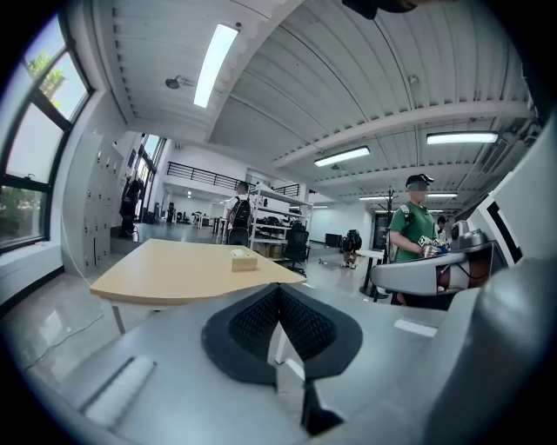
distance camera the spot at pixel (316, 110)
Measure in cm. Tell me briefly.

The camera sees the spot at pixel (316, 110) at a depth of 159.3 cm.

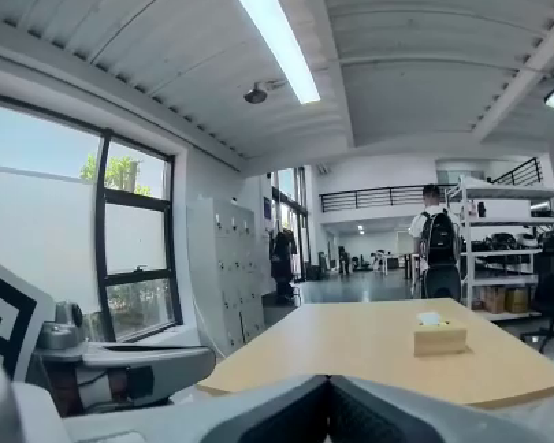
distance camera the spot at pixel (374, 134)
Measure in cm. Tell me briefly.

The camera sees the spot at pixel (374, 134) at a depth of 277.3 cm.

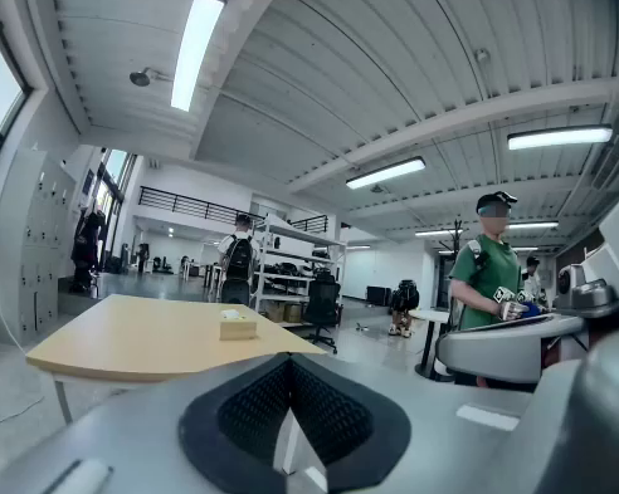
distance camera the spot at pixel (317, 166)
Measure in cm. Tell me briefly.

The camera sees the spot at pixel (317, 166) at a depth of 300.9 cm.

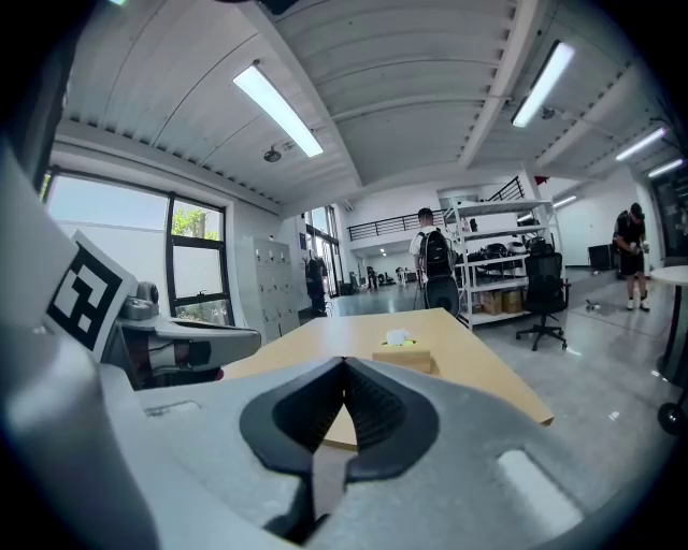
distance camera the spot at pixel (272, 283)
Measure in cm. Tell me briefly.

The camera sees the spot at pixel (272, 283) at a depth of 229.1 cm.

